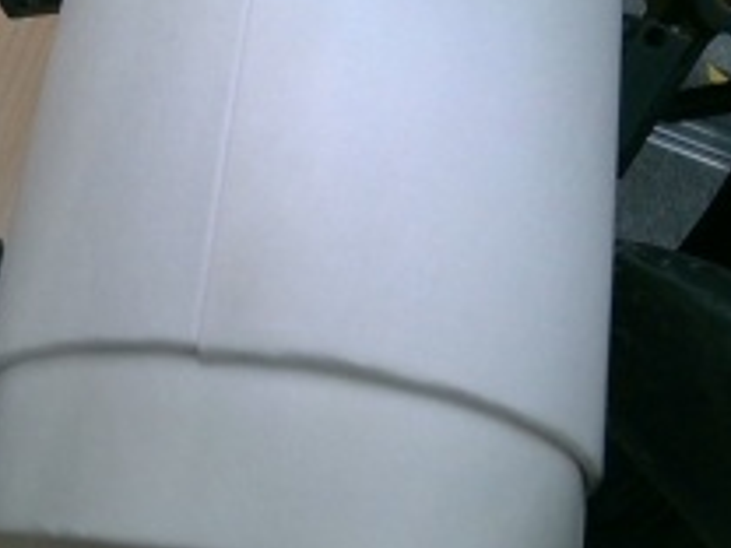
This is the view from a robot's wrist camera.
Distance from camera to the cup at pixel (321, 170): does it exceed 50 mm? Write 1 for yes and 0 for no.

1

What distance is the spot at (458, 57) from the camera at (mm)?

Approximately 66 mm

Estimate how far the spot at (507, 93) lies from the spot at (560, 275) in the physical scene. Use mm.

Approximately 16 mm

